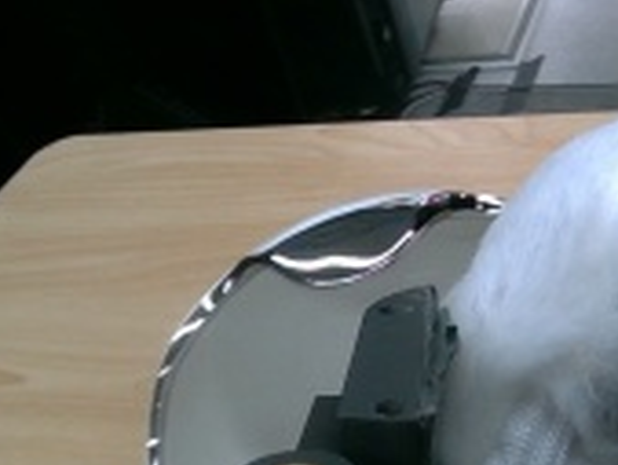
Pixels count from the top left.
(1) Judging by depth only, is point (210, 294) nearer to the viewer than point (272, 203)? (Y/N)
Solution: Y
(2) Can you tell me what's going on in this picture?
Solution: A close-up view shows a round, shiny-rimmed object on a light wooden table, with a dark gripper part and a fluffy white object in front of it.
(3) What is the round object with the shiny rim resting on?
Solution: A light wooden table
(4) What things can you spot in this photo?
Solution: Table, shiny-rimmed round object, dark gripper part, fluffy white object
